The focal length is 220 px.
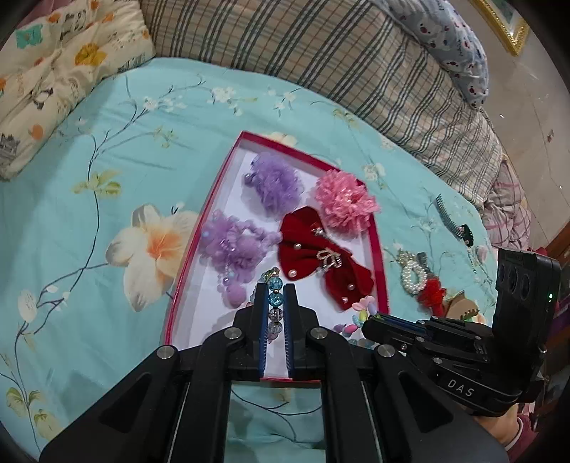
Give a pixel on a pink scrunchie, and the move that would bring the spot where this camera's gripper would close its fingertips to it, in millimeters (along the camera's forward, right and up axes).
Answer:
[346,203], offset (139, 92, 73)

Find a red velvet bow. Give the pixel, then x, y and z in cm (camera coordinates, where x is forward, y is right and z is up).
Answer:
[321, 260], at (23.2, 5.1, -2.9)

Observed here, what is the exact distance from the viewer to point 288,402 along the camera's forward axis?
0.145 meters

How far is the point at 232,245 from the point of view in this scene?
0.185 m

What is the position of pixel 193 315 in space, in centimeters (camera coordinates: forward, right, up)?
(16.2, -6.6, -6.7)

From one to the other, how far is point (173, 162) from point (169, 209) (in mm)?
74

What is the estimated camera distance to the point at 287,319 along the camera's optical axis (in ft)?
0.292

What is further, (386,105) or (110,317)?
(386,105)

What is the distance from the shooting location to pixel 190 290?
16.7cm

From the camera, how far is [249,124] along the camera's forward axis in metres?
0.325

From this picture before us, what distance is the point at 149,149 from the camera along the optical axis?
0.237 m

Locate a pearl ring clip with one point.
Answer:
(413,278)

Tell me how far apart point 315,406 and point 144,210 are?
248mm

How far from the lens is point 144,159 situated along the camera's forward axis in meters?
0.227

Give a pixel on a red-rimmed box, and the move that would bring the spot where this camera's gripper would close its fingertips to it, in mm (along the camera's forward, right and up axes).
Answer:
[378, 256], offset (123, 132, 5)

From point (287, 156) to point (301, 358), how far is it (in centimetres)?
28.8

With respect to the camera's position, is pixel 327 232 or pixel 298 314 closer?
pixel 298 314

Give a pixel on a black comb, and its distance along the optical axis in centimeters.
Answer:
(447, 217), 42.4 centimeters

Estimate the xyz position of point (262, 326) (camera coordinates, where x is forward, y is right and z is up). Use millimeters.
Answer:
(84, -5, -38)

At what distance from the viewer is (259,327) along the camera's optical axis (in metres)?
0.083

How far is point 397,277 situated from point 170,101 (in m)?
0.456

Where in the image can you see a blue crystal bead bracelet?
(275,303)
